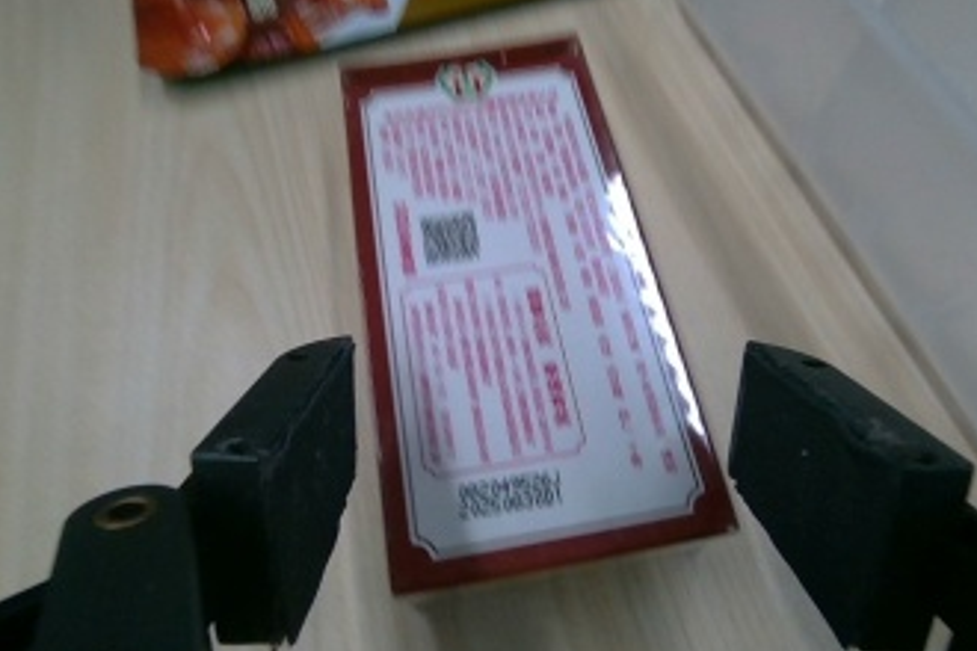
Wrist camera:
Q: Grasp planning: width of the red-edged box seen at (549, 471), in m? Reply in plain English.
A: The physical width of the red-edged box seen at (549, 471) comes out to 0.055m.
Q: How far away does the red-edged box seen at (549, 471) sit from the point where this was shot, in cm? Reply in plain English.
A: The range from the camera to the red-edged box seen at (549, 471) is 11.0cm.
